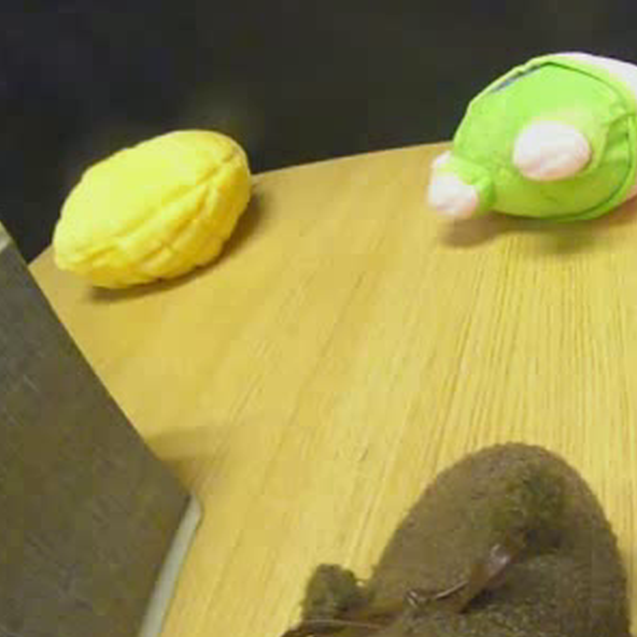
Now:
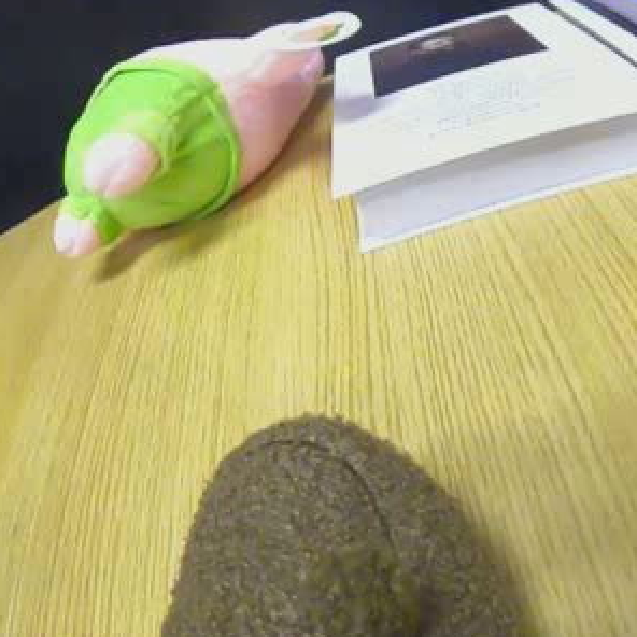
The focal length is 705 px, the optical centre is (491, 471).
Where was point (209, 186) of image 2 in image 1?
[595, 198]
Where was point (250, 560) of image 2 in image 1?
out of view
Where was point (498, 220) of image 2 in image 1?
out of view
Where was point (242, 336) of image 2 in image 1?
out of view
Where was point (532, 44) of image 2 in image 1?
out of view
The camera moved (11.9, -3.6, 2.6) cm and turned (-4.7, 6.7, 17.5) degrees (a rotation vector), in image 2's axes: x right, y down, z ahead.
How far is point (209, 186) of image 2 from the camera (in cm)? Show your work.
Match in image 1: (595, 198)
Lens distortion: too large to triangulate
Depth by eye ≈ 34.7 cm
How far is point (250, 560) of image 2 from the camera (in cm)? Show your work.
Match in image 1: out of view, so can't triangulate
Depth by eye ≈ 14.7 cm
